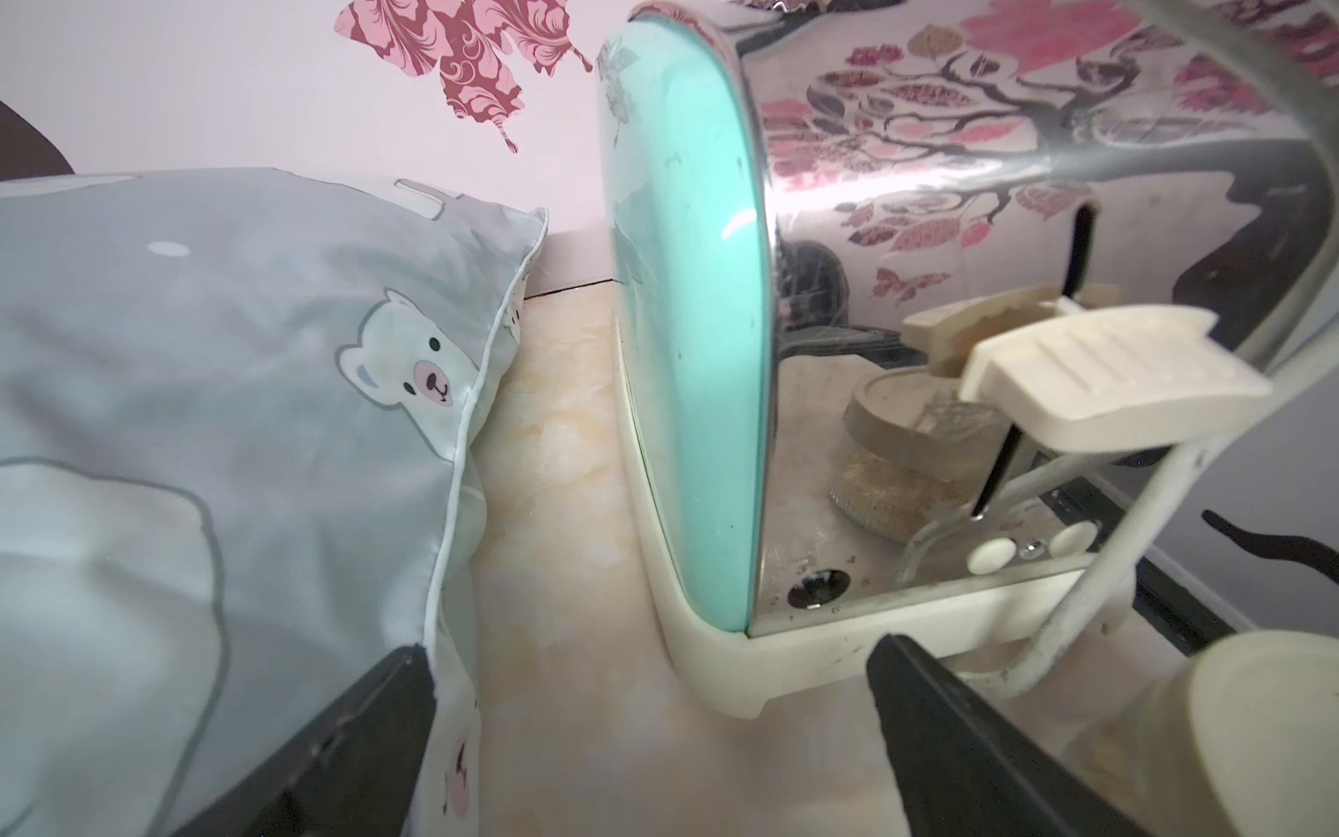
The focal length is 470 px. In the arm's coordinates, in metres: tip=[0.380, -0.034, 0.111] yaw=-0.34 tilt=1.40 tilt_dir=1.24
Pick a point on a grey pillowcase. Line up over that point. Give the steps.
Grey pillowcase: at (253, 326)
Where the gripper would land: (685, 835)
Error right in the picture ≈ -0.127 m
Error up in the picture ≈ 0.088 m
Picture right, in the arm's axes = (cos(yaw), sin(yaw)) = (cos(-0.34), sin(-0.34)) = (0.943, -0.333)
Picture up, in the arm's axes = (-sin(yaw), cos(yaw)) = (0.333, 0.943)
Move = error right × picture right + error up × picture up = -0.127 × (0.943, -0.333) + 0.088 × (0.333, 0.943) = (-0.090, 0.125) m
Goal = tip + move = (0.380, -0.034) + (-0.090, 0.125) = (0.290, 0.091) m
Distance to move = √((-0.090)² + 0.125²) = 0.154 m
Lined up before moving (within 0.02 m)? 0.154 ≥ 0.02, so no
